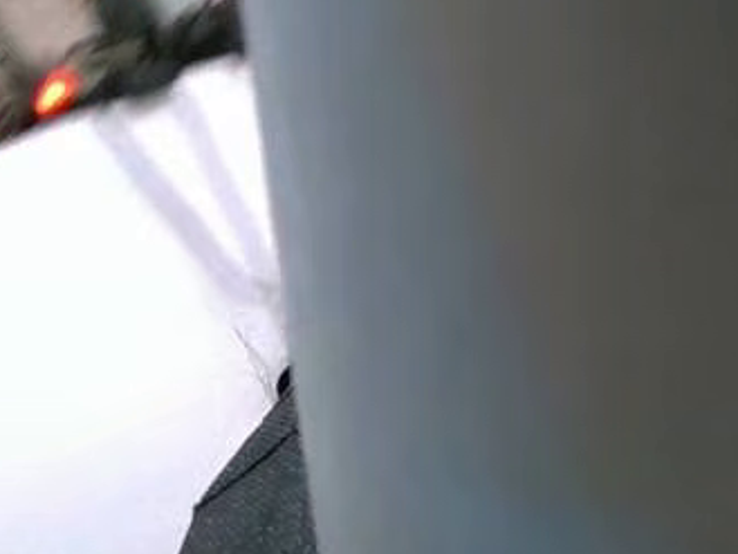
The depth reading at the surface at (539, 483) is 2 inches.
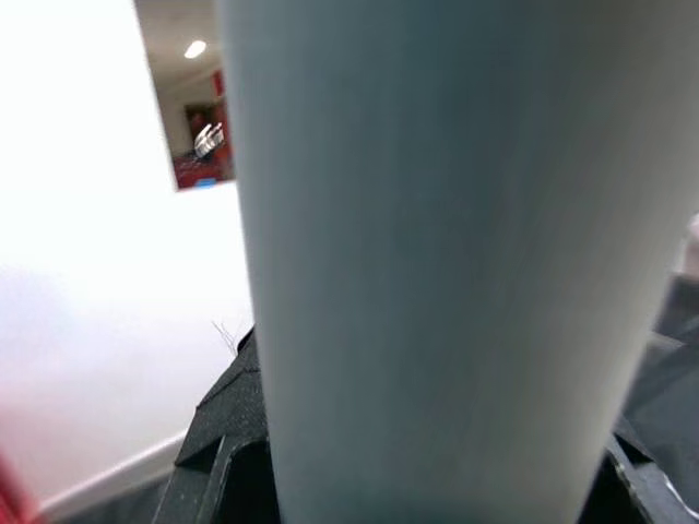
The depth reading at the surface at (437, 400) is 2 inches.
